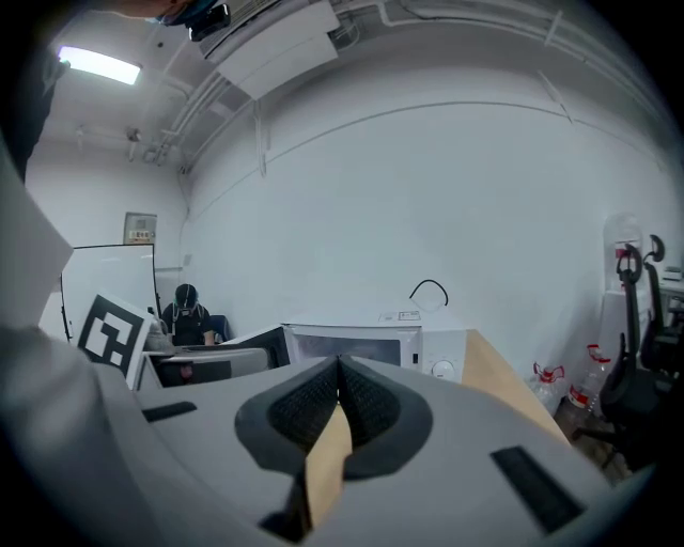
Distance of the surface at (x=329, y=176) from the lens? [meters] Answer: Approximately 0.881 meters.
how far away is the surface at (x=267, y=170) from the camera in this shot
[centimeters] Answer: Its depth is about 105.5 centimeters.
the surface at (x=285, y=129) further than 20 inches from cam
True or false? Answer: true
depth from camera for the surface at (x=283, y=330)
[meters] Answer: About 0.382 meters from the camera.
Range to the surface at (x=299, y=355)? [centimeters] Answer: 39.6 centimeters or so.
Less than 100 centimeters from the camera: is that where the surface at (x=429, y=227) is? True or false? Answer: true
